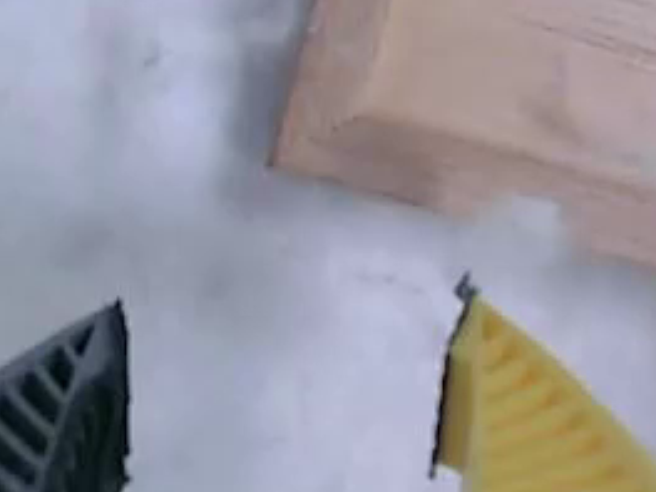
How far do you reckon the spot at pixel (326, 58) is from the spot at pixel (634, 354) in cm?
5.6
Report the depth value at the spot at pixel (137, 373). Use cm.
14.8
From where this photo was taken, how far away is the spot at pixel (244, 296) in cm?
15.0
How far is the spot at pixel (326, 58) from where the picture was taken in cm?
14.9
